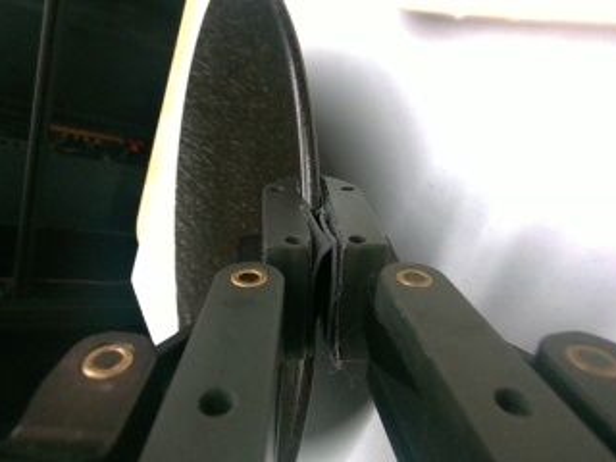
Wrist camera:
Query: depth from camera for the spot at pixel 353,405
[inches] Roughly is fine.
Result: Depth: 6 inches.
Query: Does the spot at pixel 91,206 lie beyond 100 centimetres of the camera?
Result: Yes.
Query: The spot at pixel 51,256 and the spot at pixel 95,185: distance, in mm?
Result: 343 millimetres or so.
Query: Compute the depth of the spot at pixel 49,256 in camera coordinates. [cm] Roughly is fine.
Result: That's 162 centimetres.
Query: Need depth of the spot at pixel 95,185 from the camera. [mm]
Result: It's about 1618 millimetres away.
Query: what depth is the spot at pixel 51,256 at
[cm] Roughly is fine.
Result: 162 centimetres.
